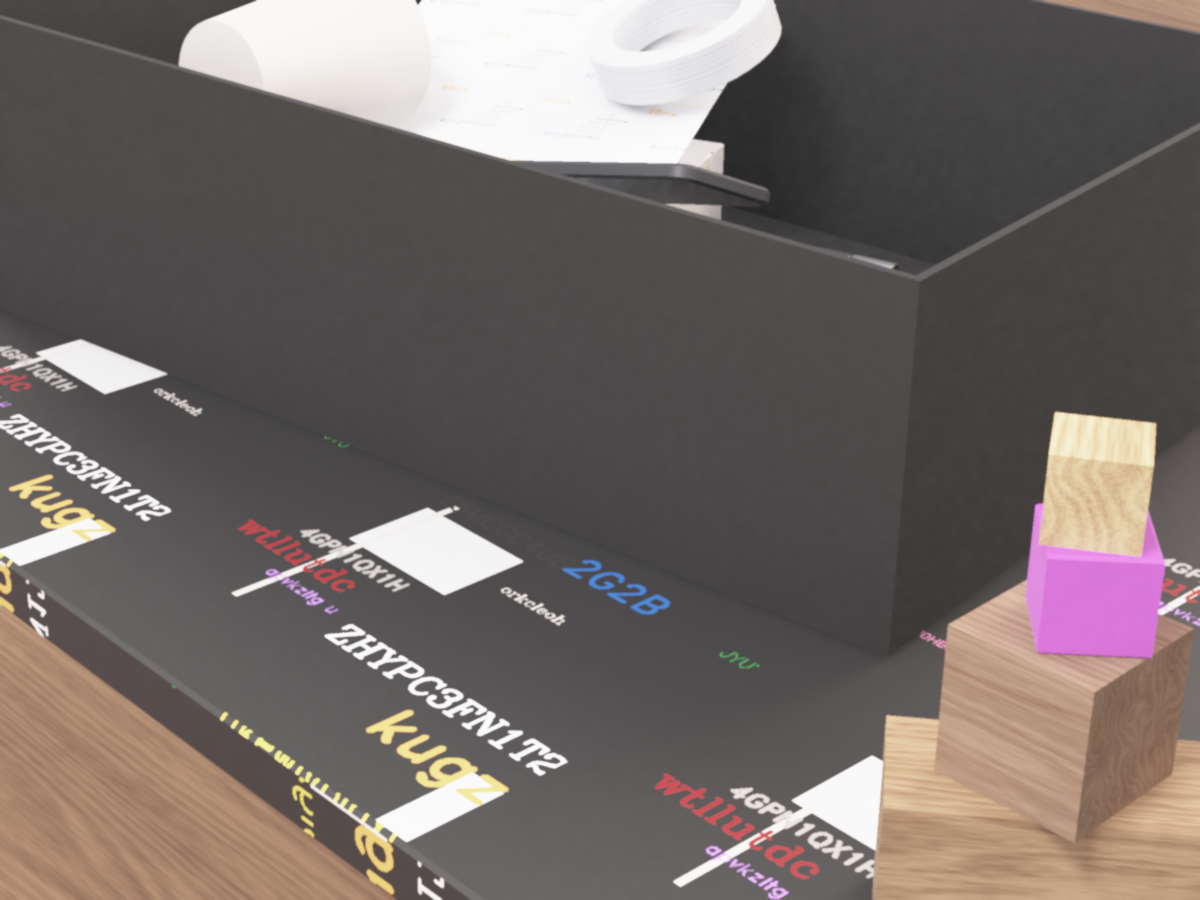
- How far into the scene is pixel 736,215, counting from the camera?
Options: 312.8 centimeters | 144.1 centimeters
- 144.1 centimeters
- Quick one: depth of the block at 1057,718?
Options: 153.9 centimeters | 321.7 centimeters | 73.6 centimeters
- 73.6 centimeters
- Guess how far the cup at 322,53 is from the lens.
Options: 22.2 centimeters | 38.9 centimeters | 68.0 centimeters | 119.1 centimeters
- 119.1 centimeters
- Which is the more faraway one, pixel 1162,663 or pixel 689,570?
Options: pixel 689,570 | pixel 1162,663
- pixel 689,570
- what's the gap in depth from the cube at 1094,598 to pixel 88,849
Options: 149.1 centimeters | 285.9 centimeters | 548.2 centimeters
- 149.1 centimeters
